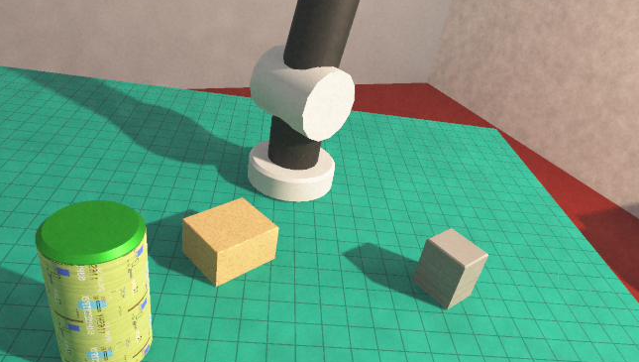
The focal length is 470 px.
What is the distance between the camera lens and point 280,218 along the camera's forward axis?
551 millimetres

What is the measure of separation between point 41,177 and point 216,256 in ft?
0.884

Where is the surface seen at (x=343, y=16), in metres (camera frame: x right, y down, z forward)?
(0.026, -0.174, 0.504)

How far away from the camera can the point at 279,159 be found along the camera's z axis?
1.897ft

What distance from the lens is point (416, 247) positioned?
0.545 metres

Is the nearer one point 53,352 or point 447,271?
point 53,352

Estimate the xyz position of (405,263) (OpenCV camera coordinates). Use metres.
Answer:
(0.096, 0.091, 0.518)

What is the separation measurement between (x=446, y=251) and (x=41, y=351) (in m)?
0.354

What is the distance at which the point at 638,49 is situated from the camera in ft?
7.499

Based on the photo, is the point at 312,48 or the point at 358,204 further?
the point at 358,204

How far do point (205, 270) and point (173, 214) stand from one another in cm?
10.5

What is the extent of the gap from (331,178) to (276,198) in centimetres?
7.6

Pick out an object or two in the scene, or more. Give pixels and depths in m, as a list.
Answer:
- block [449,267]: 0.450 m
- can [97,286]: 0.297 m
- box [229,240]: 0.440 m

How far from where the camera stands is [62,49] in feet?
8.002

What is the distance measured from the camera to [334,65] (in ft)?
1.742

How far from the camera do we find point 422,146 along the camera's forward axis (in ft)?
2.552

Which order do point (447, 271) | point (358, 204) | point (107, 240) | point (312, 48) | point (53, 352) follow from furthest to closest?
point (358, 204) > point (312, 48) > point (447, 271) > point (53, 352) > point (107, 240)

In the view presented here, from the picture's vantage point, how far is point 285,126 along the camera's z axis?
554mm
